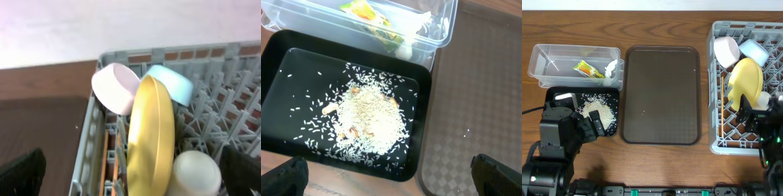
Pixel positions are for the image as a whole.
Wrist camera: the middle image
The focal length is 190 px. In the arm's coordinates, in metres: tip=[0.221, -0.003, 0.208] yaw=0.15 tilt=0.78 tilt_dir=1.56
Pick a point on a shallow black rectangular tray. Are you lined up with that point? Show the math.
Shallow black rectangular tray: at (277, 103)
Going straight down, the gripper lands at: (366, 160)
Gap right in the picture ~ -0.149 m
Gap up in the picture ~ 0.086 m
Picture right, in the arm's axes = (cos(yaw), sin(yaw)) = (cos(0.15), sin(0.15)) = (0.989, 0.149)
Picture up, in the arm's axes = (-sin(yaw), cos(yaw)) = (-0.149, 0.989)
Move = gap right * picture right + gap up * picture up = -0.149 * (0.989, 0.149) + 0.086 * (-0.149, 0.989) = (-0.160, 0.063) m
Goal = tip + move = (0.221, -0.003) + (-0.160, 0.063) = (0.061, 0.060) m
Distance to move = sqrt((-0.160)**2 + 0.063**2) = 0.172 m
Lined up (within 0.02 m)? 0.172 >= 0.02, so no
